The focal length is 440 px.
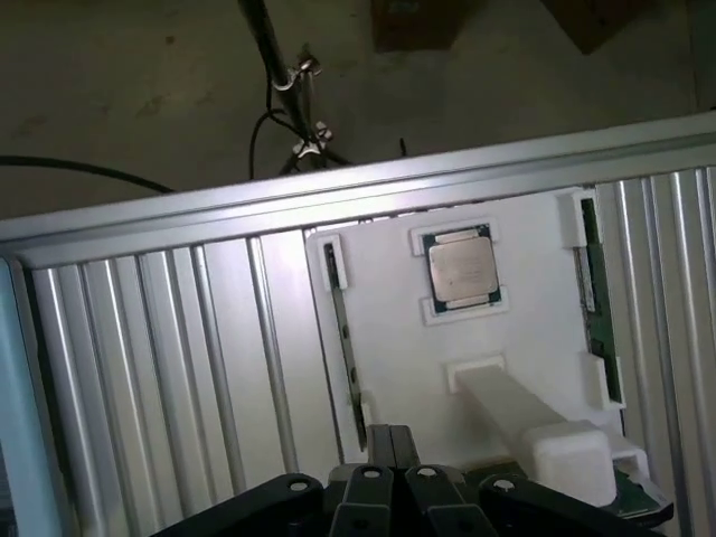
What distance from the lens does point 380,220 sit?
11.93 inches

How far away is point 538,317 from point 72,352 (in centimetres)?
32.8

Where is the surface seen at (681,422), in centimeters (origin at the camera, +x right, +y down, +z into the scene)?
(23.8, 10.9, 31.9)

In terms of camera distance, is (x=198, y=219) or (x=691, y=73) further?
(x=691, y=73)

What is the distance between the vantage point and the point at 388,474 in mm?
107

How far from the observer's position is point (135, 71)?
1.151m

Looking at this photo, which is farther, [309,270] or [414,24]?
[414,24]

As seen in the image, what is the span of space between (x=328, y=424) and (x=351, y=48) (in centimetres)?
109.2

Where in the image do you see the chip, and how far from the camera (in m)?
(461,273), 0.290 m

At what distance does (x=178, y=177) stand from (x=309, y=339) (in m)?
0.989

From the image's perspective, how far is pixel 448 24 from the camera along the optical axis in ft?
3.379

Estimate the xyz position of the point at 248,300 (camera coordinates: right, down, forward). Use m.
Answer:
(-0.076, 0.019, 0.310)

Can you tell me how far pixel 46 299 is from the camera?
0.999 feet

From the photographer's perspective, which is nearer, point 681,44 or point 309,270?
point 309,270

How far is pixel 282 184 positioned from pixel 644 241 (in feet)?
0.859

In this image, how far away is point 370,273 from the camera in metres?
0.303

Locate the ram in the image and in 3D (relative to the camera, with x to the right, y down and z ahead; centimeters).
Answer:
(592, 298), at (15.7, 1.6, 29.1)

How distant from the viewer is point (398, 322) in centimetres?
30.3

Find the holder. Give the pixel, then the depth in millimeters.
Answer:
(393,324), 304 millimeters

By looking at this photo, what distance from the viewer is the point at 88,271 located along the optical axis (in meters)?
0.306

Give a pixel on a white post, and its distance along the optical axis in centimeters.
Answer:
[526, 420], 20.0 centimeters
